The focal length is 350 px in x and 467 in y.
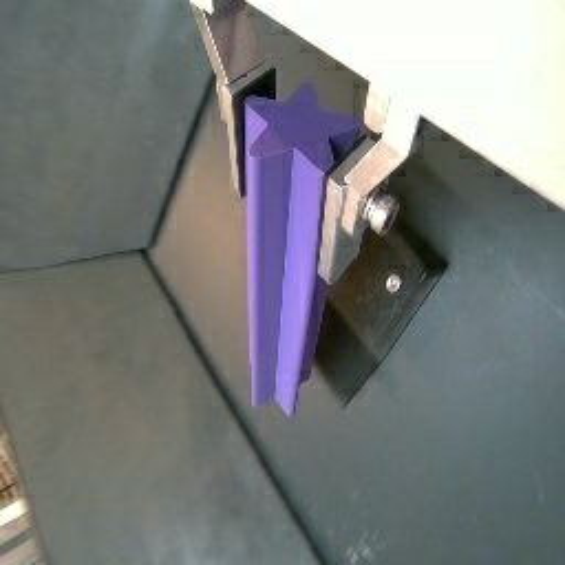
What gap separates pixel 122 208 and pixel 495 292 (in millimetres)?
394

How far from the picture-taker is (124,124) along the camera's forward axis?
0.380 m

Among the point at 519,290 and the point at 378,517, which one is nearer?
the point at 519,290

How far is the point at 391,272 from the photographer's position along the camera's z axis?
0.266 metres

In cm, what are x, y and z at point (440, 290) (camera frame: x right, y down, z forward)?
(12.2, 0.4, 25.4)

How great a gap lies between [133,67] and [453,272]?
0.339 metres

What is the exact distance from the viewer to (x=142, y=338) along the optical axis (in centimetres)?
40.7

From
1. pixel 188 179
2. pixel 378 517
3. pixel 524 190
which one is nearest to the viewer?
pixel 524 190

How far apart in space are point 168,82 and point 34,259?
0.853 ft

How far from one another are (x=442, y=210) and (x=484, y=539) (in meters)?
0.181

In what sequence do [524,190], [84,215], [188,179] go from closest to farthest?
[524,190]
[188,179]
[84,215]

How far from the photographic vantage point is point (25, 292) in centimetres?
43.8

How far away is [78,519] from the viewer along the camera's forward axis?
0.338m

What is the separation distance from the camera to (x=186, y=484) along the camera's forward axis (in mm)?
345

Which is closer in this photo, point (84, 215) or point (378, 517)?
point (378, 517)

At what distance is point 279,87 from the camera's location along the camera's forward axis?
0.323 metres

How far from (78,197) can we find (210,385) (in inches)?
9.30

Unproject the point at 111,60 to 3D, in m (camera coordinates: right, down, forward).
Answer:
(-0.171, -0.173, 0.354)

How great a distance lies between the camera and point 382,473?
28.7 centimetres

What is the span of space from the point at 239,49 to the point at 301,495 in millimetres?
306

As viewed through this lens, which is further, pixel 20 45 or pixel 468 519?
pixel 20 45

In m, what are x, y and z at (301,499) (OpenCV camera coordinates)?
(0.025, 0.160, 0.335)

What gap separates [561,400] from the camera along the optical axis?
217 millimetres
